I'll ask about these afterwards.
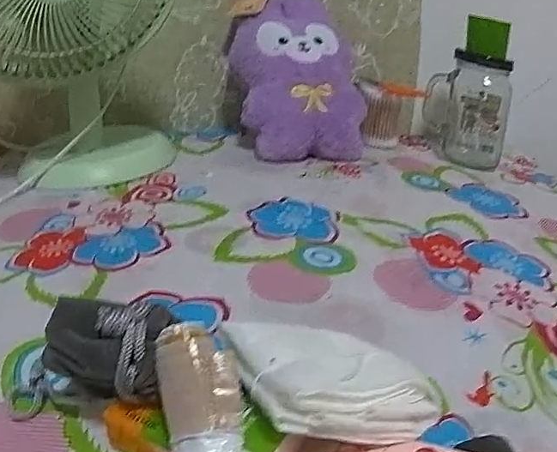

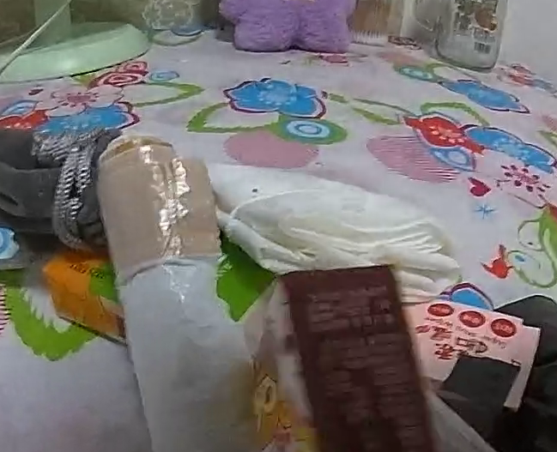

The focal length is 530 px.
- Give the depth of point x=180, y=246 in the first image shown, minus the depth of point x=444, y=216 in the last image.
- 12.2 centimetres
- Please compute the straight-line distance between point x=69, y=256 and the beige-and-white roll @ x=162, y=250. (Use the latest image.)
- 5.6 centimetres
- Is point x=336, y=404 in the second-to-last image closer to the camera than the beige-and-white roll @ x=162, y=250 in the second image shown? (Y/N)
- N
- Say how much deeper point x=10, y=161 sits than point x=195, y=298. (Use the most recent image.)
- 2.3 centimetres
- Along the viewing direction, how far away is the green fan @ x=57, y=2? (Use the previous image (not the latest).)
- 37.7 centimetres
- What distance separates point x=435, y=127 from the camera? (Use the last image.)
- 37.4 centimetres
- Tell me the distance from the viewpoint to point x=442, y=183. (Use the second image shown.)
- 29.2 centimetres
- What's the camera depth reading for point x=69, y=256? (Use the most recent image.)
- 16.5 centimetres
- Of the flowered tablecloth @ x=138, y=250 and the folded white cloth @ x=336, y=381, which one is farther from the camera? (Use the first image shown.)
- the flowered tablecloth
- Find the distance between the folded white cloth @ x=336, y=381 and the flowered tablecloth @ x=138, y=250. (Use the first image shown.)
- 22.3 centimetres
